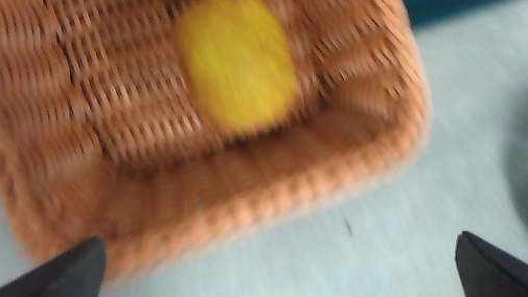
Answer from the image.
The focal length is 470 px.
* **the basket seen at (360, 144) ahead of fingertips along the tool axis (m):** 0.110
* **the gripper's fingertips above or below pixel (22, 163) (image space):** below
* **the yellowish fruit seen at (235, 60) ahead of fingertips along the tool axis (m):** 0.115
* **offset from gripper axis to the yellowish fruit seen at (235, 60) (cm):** left by 2.3 and up by 2.5
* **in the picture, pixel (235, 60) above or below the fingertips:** above
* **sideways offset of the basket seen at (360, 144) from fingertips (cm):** right by 3.7
